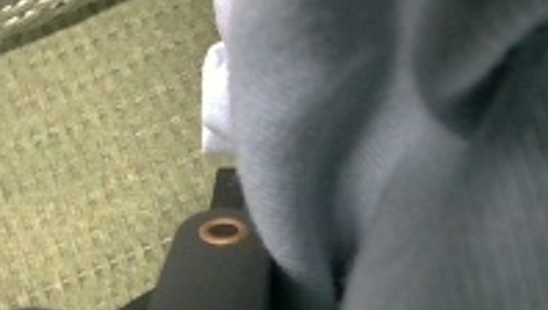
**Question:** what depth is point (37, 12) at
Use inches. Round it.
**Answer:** 16 inches

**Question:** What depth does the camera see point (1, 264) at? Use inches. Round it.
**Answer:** 16 inches

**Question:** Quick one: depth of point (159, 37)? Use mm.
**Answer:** 425 millimeters

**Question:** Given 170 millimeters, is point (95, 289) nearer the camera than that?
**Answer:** nope

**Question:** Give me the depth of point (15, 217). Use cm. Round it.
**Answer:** 42 centimeters

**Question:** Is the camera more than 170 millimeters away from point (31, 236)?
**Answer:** yep

